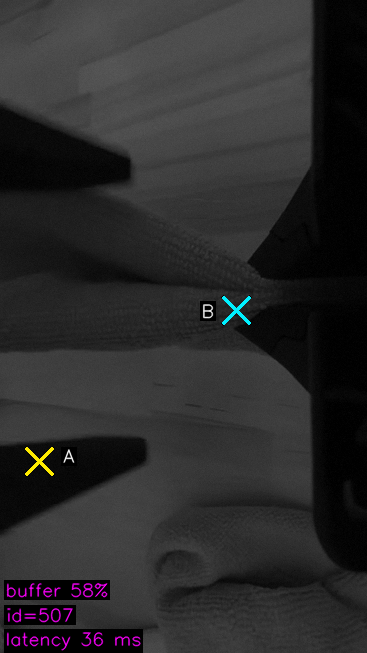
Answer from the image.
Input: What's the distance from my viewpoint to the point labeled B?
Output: approximately 3.4 in
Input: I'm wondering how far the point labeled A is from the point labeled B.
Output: approximately 2.3 in
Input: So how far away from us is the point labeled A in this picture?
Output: approximately 2.9 in
